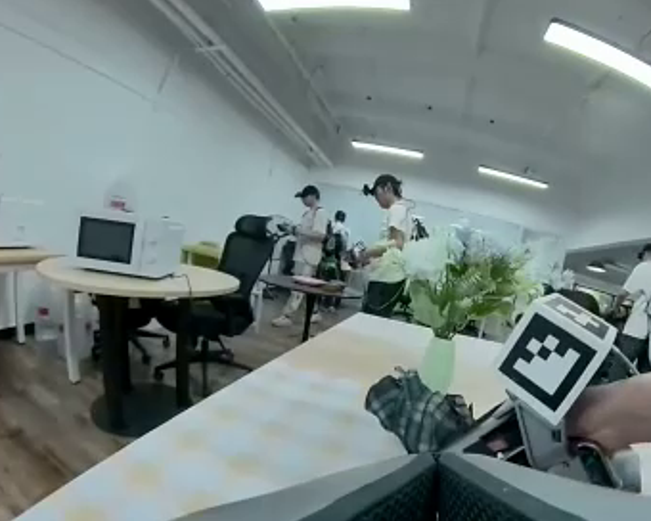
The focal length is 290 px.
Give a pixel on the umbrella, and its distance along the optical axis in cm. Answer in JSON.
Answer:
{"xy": [414, 410], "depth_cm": 24.9}

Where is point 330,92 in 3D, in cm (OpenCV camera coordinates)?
(-7.3, -336.6, 580.8)

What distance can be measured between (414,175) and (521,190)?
95.88 inches

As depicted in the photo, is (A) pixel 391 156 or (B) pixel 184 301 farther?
(A) pixel 391 156

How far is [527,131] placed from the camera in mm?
4441

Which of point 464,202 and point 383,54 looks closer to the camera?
point 383,54

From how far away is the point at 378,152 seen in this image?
6639mm

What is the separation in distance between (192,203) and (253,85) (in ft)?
5.715

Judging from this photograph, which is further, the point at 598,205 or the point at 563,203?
the point at 563,203

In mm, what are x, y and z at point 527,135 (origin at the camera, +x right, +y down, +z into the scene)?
(3577, -2612, 4533)

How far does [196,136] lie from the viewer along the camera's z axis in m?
4.008

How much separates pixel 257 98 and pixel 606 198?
20.910ft

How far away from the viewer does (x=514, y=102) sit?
154.32 inches

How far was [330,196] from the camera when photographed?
6.860 meters

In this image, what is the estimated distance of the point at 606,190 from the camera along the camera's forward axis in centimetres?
395.1

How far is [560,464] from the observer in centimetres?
12.1

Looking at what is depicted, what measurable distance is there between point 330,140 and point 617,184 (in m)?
6.231

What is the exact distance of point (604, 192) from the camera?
13.125 ft
